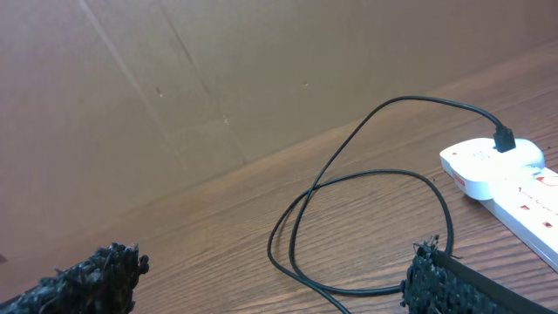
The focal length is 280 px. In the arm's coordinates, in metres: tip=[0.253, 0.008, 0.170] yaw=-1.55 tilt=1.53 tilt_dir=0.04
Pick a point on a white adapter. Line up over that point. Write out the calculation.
White adapter: pixel (506, 179)
Spot straight below the gripper: below the picture
Offset right in the picture ≈ 0.166 m
Offset up in the picture ≈ 0.153 m
Picture right, in the arm's axes = (cos(yaw), sin(yaw)) = (cos(-1.55), sin(-1.55)) = (0.021, -1.000)
Picture up, in the arm's axes = (-sin(yaw), cos(yaw)) = (1.000, 0.021)
Move = offset right × picture right + offset up × picture up = 0.166 × (0.021, -1.000) + 0.153 × (1.000, 0.021) = (0.156, -0.163) m
Target = tip + move = (0.253, 0.008) + (0.156, -0.163) = (0.409, -0.155) m
Length of the move = √(0.156² + (-0.163)²) = 0.226 m
Already lined up (within 0.02 m)? 0.226 ≥ 0.02, so no
